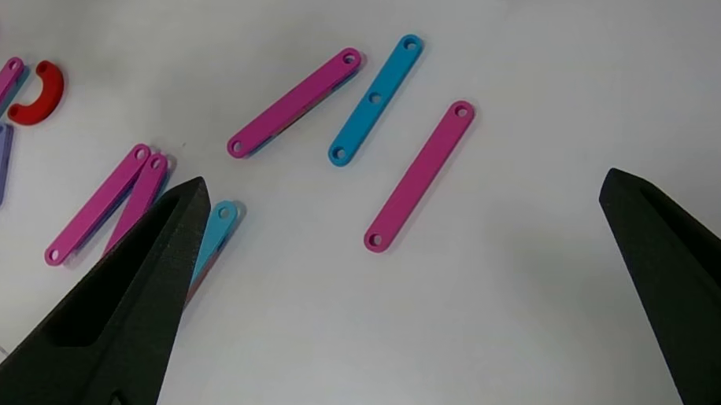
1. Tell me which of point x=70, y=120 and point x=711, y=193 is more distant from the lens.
point x=70, y=120
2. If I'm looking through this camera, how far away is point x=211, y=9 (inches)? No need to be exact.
19 inches
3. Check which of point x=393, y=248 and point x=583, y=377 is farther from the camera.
point x=393, y=248
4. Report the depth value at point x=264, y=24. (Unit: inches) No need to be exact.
18 inches
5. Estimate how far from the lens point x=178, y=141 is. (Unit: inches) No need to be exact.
17 inches
